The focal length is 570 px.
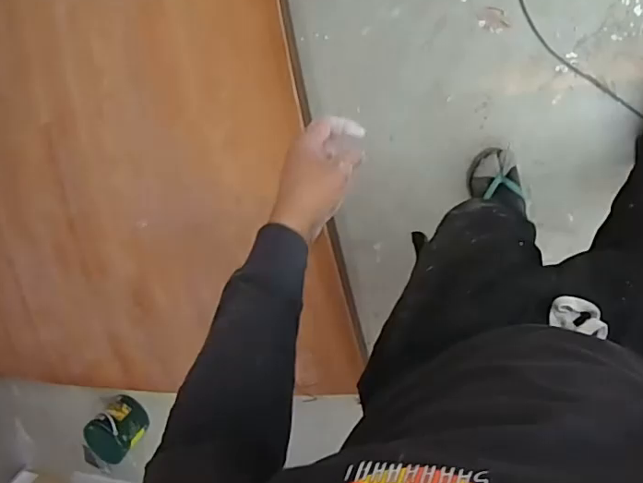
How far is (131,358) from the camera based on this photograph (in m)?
1.529

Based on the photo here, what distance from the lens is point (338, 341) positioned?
4.183ft

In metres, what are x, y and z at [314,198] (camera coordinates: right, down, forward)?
(-0.007, -0.040, 0.536)

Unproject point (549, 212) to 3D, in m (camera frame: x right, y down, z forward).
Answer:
(0.508, -0.063, 1.206)

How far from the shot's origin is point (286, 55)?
3.526 feet

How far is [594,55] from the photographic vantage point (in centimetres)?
107.2

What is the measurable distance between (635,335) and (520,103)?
2.610ft

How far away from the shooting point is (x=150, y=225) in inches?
52.54

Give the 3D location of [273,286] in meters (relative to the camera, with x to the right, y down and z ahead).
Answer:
(-0.043, 0.040, 0.505)

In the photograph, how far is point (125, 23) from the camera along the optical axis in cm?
115.5

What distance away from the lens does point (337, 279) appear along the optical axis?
1235mm

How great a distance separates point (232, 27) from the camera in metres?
1.092

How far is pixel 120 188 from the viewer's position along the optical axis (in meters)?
1.321
